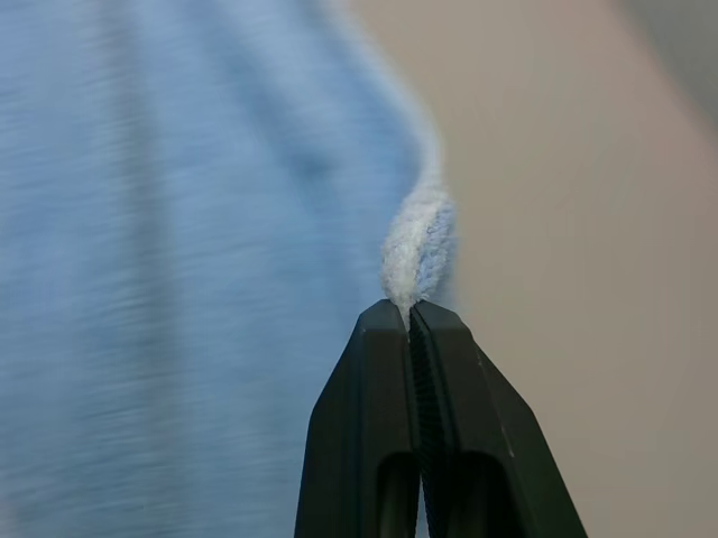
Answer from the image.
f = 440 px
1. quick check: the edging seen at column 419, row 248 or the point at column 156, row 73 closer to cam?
The edging seen at column 419, row 248.
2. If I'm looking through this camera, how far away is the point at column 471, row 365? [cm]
7.1 cm.
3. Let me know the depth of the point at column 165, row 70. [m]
0.170 m.
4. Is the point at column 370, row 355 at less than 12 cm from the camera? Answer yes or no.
Yes.
